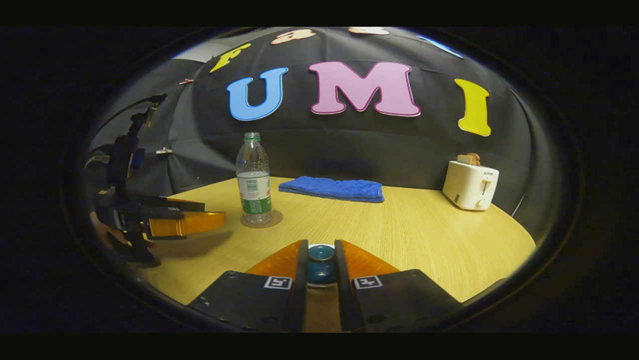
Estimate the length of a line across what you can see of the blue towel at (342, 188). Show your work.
Real span ≈ 32.1 cm
Edge pixels: (280, 184), (382, 192)
Apparent span = sqrt((382 - 280)^2 + (192 - 184)^2) = 102 px
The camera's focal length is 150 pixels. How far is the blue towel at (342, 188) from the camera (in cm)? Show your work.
Depth = focal length * real span / apparent span = 150 * 32.1 / 102 = 47.2 cm
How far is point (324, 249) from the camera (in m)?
0.131
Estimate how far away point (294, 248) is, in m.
0.124
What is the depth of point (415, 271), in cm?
6.5
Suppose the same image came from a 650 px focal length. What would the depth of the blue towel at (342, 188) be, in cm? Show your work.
Depth = focal length * real span / apparent span = 650 * 32.1 / 102 = 204.6 cm
